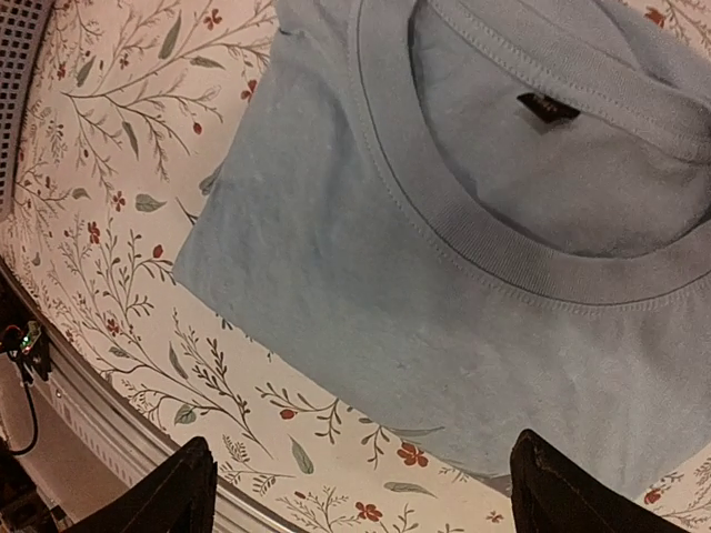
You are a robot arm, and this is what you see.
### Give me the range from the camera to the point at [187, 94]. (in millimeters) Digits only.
197

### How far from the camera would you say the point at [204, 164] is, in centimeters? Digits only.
20.0

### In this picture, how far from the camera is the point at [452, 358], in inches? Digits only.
5.9

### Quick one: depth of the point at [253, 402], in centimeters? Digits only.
22.0

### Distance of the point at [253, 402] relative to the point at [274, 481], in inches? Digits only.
2.6

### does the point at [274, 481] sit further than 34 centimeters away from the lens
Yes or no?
no

